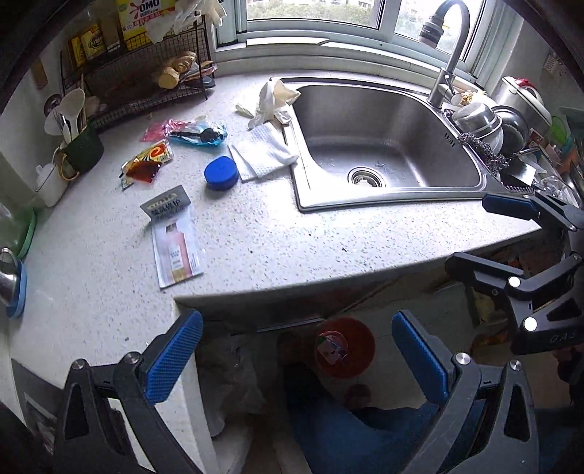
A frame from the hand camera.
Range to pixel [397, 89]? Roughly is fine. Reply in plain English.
The estimated depth of pixel [397, 89] from the camera is 46 cm.
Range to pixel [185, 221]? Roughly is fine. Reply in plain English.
The estimated depth of pixel [185, 221] from the camera is 25 cm.
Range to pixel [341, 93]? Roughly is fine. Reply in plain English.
The estimated depth of pixel [341, 93] from the camera is 46 cm.
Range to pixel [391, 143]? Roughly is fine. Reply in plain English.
The estimated depth of pixel [391, 143] from the camera is 60 cm.
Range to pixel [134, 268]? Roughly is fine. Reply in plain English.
The estimated depth of pixel [134, 268] from the camera is 22 cm.
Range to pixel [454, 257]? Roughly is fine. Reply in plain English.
The estimated depth of pixel [454, 257] from the camera is 10 cm.
